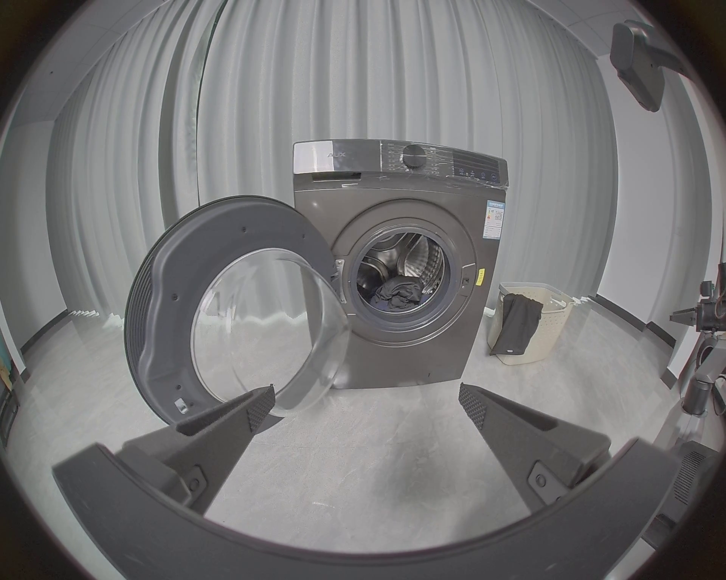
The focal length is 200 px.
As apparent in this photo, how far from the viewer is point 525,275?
1239mm

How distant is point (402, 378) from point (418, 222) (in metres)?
0.572

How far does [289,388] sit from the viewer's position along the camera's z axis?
1.286 ft

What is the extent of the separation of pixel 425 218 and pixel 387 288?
32.3cm

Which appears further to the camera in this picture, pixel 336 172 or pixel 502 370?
pixel 502 370

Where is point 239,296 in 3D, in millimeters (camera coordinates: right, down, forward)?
(-184, 11, 264)

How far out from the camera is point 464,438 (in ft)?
1.709

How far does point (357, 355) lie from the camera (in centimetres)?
65.9

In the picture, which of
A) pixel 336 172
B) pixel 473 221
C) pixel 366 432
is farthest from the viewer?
pixel 366 432

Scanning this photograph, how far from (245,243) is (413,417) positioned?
0.736 m

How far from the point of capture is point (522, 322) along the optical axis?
2.202ft

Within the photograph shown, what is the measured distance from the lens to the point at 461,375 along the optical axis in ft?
2.433

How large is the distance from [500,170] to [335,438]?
0.966 metres

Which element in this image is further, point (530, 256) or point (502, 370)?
point (530, 256)

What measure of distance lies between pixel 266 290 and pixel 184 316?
0.138 m

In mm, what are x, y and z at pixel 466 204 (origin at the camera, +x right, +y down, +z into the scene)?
(284, -233, 470)

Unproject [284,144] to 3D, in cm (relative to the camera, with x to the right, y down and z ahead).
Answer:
(-40.0, -74.3, 82.2)

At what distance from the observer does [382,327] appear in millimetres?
618

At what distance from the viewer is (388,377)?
27.94 inches

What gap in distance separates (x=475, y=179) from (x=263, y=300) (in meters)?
0.575

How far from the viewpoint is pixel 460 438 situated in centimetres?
52.1

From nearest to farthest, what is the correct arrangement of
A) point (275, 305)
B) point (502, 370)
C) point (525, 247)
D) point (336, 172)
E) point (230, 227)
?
point (230, 227) < point (275, 305) < point (336, 172) < point (502, 370) < point (525, 247)

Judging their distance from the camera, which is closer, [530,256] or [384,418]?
[384,418]
